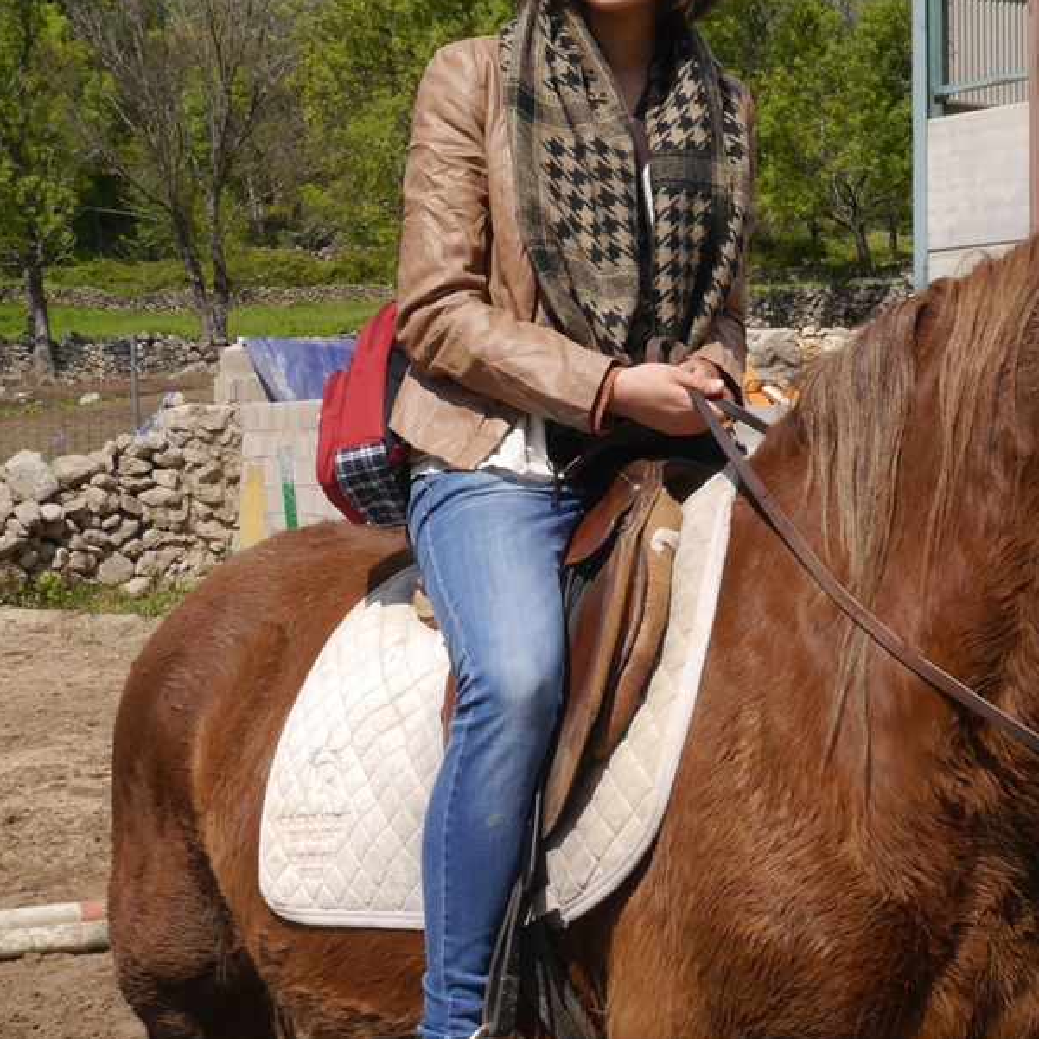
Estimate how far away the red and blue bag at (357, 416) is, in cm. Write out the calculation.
Edge pixels: (386, 303), (386, 527)
Actual size ≈ 35.0 cm
Size in pixels = 527 - 303 = 224 px
Focal length ≈ 1930 px
Distance = focal length * actual size / size in pixels = 1930 * 35.0 / 224 = 301.6 cm
